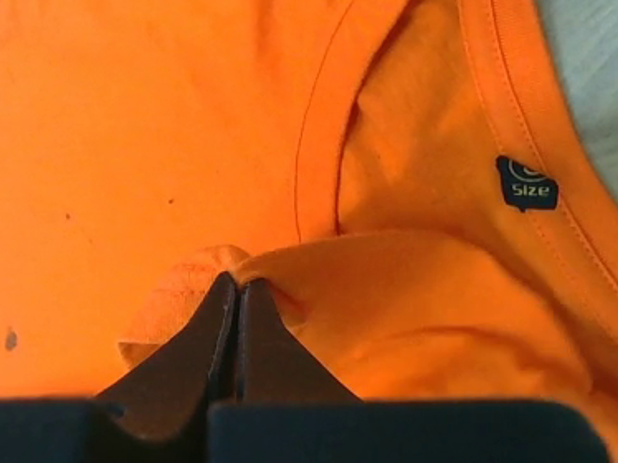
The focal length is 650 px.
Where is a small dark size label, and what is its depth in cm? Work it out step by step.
Pixel: (529, 189)
Edges: (501, 178), (555, 203)
Apparent span = sqrt((555 - 501)^2 + (203 - 178)^2) = 60 px
Actual span ≈ 1.6 cm
Distance = focal length * actual span / apparent span = 650 * 1.6 / 60 = 17.3 cm
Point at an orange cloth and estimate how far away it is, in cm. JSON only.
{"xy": [227, 25], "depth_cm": 24.3}
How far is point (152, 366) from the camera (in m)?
0.09
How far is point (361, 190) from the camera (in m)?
0.23
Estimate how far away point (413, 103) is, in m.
0.21
